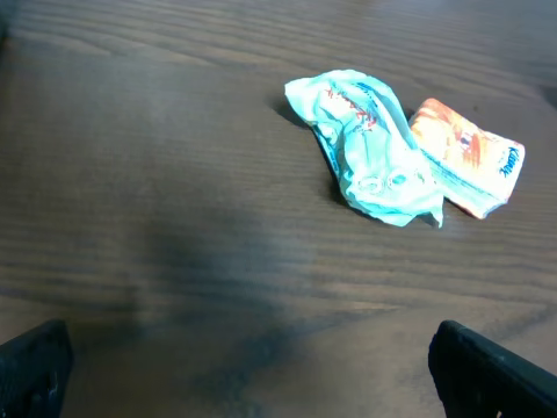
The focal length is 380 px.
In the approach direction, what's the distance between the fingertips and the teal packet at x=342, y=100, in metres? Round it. 0.16 metres.
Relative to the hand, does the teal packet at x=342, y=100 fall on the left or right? Right.
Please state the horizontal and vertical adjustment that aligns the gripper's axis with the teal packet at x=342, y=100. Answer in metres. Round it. Right: 0.06 metres, then up: 0.03 metres.
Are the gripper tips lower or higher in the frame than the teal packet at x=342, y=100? Lower.
